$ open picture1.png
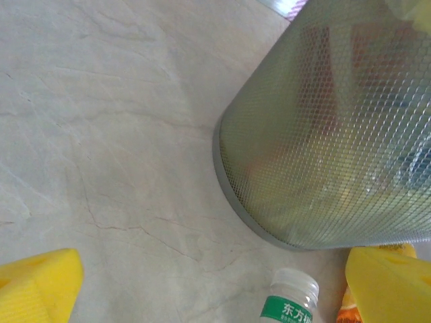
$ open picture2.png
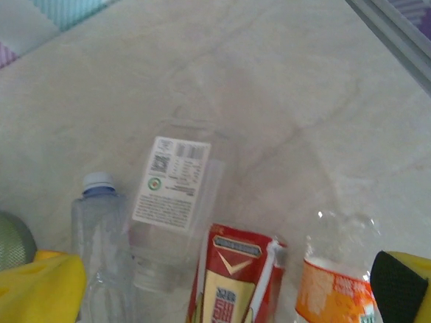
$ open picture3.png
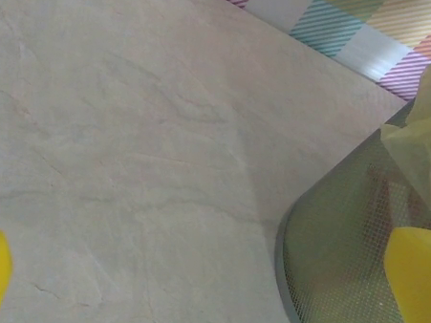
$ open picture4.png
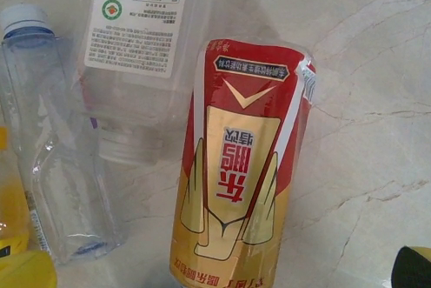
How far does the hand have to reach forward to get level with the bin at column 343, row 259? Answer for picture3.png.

around 145 mm

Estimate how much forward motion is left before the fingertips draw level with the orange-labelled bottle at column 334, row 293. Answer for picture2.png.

around 74 mm

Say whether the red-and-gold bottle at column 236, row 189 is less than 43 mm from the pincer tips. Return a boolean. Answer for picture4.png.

false

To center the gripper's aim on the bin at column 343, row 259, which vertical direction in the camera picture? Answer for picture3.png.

down

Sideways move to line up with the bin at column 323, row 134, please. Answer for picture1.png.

right by 75 mm

